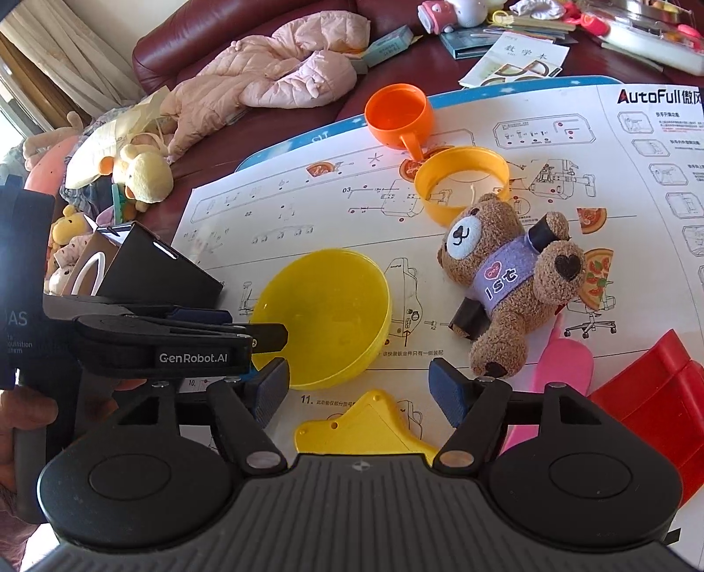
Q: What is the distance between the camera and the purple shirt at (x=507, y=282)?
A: 6.7 in or so.
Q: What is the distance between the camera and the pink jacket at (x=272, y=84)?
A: 24.0 in or so.
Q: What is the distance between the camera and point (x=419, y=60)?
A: 21.0 in or so.
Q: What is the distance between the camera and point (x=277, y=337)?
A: 7.8 in or so.
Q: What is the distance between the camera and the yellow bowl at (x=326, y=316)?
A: 8.7 in or so.
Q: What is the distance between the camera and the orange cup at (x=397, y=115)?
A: 12.3 in or so.
